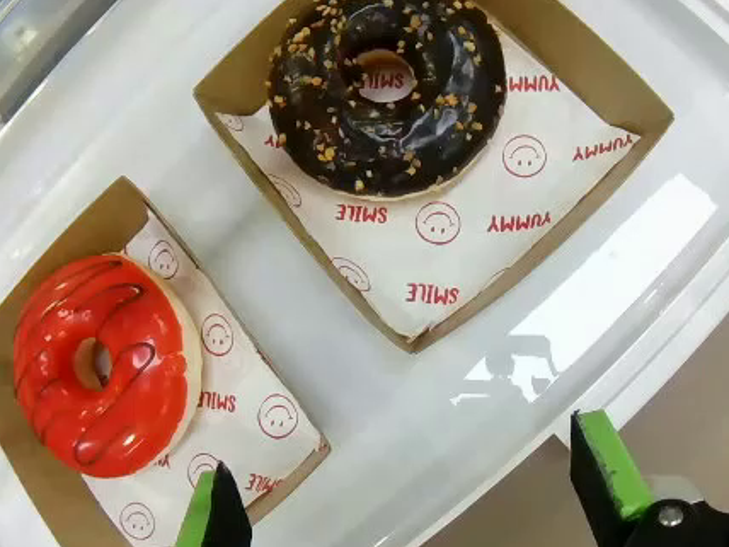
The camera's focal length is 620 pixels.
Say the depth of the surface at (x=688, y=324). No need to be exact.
20 centimetres

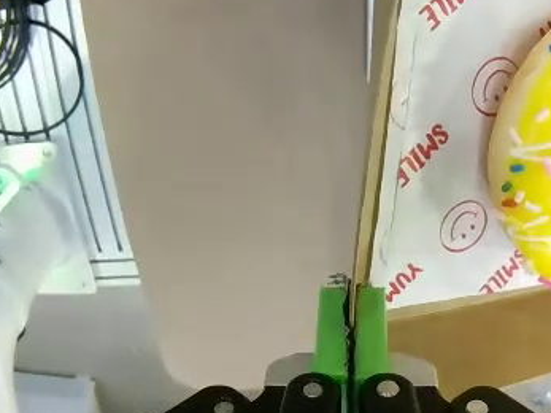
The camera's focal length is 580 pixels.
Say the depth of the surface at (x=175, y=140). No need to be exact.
52 centimetres

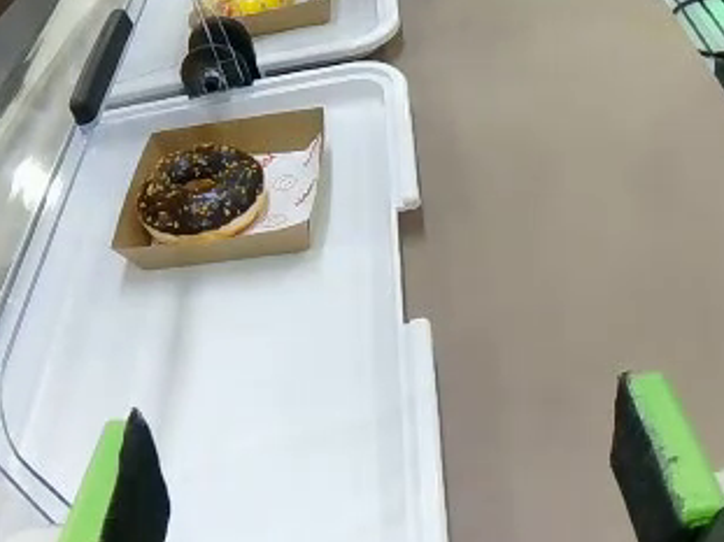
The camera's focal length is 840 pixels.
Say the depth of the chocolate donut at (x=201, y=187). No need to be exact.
58 centimetres

